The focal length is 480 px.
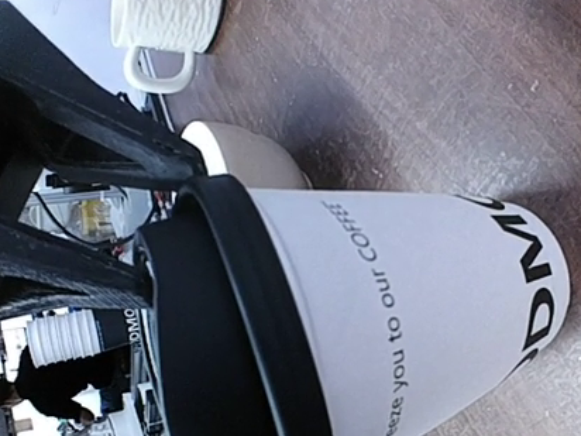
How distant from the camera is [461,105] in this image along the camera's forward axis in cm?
17.7

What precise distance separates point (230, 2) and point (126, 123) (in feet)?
1.002

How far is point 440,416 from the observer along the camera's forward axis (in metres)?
0.105

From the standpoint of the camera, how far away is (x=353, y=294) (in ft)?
0.297

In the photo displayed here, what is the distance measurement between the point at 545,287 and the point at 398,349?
0.066 meters

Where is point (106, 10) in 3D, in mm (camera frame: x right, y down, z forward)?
(-269, -295, 612)

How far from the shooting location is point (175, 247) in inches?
3.57

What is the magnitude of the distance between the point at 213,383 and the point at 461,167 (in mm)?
139

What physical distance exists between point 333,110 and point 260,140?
0.043 m

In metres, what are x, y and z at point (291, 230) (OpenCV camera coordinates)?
(0.000, 0.002, 0.094)

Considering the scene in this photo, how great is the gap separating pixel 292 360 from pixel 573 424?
0.417ft

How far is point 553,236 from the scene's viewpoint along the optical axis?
14.3 centimetres

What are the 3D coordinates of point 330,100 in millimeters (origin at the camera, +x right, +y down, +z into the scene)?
(21, -64, 257)

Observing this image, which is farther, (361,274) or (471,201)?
(471,201)

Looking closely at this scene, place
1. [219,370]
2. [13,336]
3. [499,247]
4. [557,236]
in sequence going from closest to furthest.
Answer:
1. [219,370]
2. [499,247]
3. [557,236]
4. [13,336]

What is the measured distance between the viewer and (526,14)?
0.474 feet

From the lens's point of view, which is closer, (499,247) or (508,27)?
(499,247)

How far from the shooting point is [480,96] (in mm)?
169

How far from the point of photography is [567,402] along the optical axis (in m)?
0.142

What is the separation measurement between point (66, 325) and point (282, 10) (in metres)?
0.699

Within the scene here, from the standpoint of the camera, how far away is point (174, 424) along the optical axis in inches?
3.05

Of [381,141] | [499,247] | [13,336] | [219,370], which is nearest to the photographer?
[219,370]

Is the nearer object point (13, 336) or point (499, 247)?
point (499, 247)
